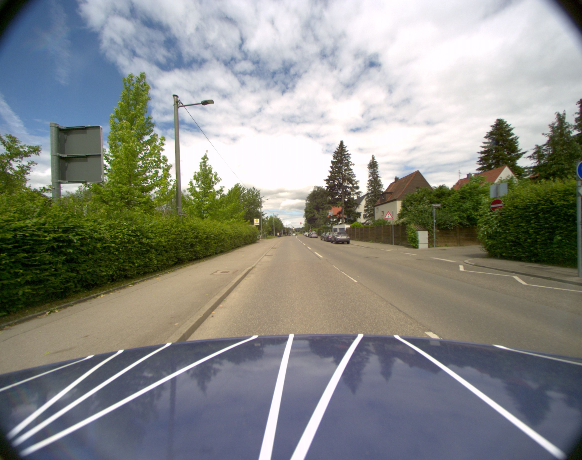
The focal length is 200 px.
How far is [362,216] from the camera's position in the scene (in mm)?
58486

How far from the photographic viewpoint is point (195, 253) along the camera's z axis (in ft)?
33.9

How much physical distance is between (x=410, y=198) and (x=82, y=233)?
20.2 metres

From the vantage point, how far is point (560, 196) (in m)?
7.22

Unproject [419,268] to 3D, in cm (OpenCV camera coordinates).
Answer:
(577, 164, 922)

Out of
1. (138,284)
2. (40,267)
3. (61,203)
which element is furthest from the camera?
(138,284)

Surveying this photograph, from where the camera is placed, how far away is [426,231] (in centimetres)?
1646

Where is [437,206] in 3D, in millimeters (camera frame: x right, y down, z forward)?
(12180, -2204, 17162)

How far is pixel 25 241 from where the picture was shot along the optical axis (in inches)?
150

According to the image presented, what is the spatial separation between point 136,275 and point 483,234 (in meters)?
14.6

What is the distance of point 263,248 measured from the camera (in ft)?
66.4

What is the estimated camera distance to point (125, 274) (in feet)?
20.0

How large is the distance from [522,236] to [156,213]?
52.8ft

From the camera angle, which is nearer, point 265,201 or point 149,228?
point 149,228

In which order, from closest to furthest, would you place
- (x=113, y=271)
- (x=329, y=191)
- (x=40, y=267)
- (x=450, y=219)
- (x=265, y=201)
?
(x=40, y=267) < (x=113, y=271) < (x=450, y=219) < (x=265, y=201) < (x=329, y=191)

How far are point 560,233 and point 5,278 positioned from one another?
15063mm

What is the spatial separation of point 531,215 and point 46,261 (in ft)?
48.8

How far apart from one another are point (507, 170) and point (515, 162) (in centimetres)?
716

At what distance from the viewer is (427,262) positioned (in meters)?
10.8

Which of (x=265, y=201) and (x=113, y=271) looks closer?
(x=113, y=271)

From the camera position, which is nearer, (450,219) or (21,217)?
(21,217)

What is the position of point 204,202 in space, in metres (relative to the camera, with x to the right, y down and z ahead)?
(-7.52, -2.57, 17.62)

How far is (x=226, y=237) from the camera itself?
1524 cm
